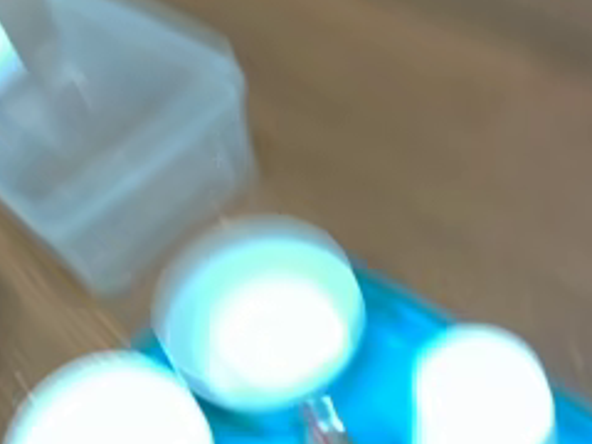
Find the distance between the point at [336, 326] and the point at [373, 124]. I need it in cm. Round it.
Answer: 19 centimeters
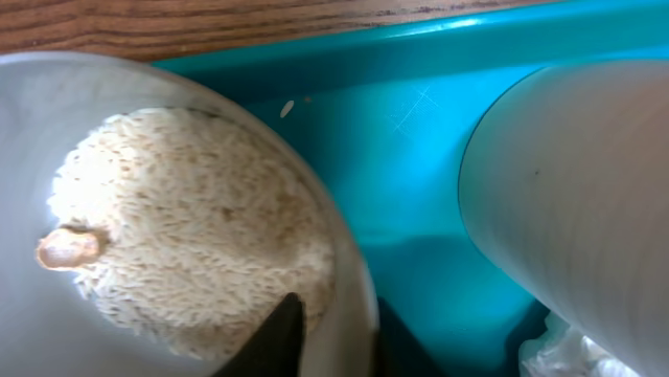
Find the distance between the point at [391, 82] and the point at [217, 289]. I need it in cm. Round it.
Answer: 9 centimeters
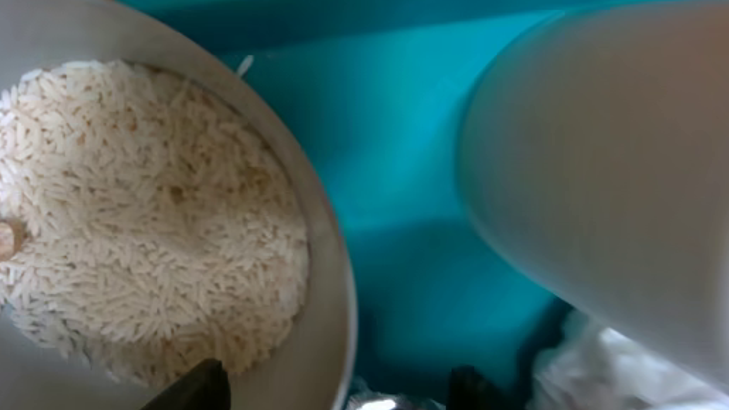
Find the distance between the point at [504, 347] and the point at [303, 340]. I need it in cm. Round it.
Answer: 7 centimeters
